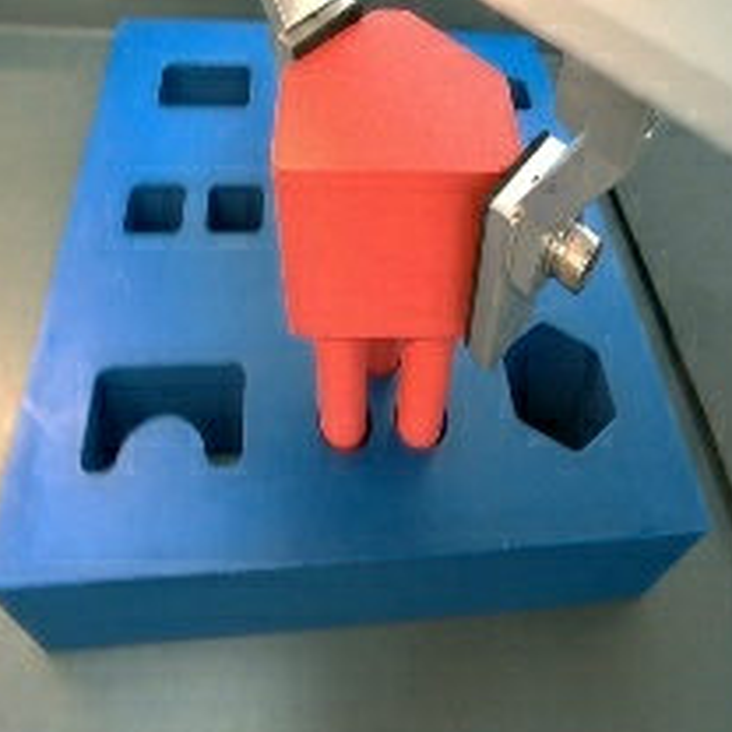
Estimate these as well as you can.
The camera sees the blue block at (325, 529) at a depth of 0.173 meters.
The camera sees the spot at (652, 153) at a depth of 0.317 meters.
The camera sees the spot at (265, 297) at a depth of 0.213 meters.
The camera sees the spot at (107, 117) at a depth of 0.255 meters.
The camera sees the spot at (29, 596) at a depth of 0.163 meters.
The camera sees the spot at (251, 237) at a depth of 0.227 meters.
